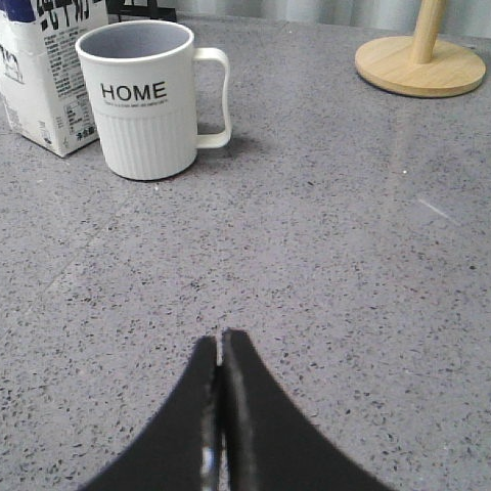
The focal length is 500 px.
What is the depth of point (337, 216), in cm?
34.1
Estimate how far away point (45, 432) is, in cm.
22.8
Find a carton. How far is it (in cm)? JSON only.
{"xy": [31, 35], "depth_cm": 34.9}
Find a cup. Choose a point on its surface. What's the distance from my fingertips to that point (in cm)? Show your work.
Where the fingertips would meet: at (224, 371), depth ≈ 11.7 cm
Cup: at (136, 61), depth ≈ 31.6 cm
Ahead = object depth - fingertip depth = 31.6 - 11.7 = 19.9 cm
Right of the fingertips ≈ -5.4 cm
Down from the fingertips ≈ -14.0 cm
Total distance = sqrt(ahead^2 + right^2 + down^2) = sqrt(19.9^2 + (-5.4)^2 + (-14.0)^2) = 24.9 cm
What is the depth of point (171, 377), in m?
0.246
